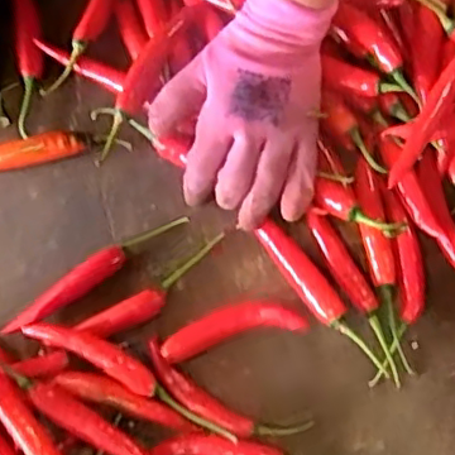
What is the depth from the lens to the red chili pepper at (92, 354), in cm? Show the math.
Opposite edges: (24, 326), (154, 394)
Real span parallel to the image plane ≈ 10.4 cm
Span in the image = sqrt((154 - 24)^2 + (394 - 326)^2) = 147 px
Focal length ≈ 720 px
Distance from the camera = focal length * real span / span in the image = 720 * 10.4 / 147 = 50.9 cm
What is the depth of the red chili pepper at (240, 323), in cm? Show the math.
Opposite edges: (159, 352), (301, 315)
Real span parallel to the image plane ≈ 10.8 cm
Span in the image = sqrt((301 - 159)^2 + (352 - 315)^2) = 147 px
Distance from the camera = focal length * real span / span in the image = 720 * 10.8 / 147 = 52.9 cm
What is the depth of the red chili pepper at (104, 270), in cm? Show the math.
Opposite edges: (8, 334), (170, 221)
Real span parallel to the image plane ≈ 14.8 cm
Span in the image = sqrt((170 - 8)^2 + (334 - 221)^2) = 198 px
Distance from the camera = focal length * real span / span in the image = 720 * 14.8 / 198 = 53.8 cm
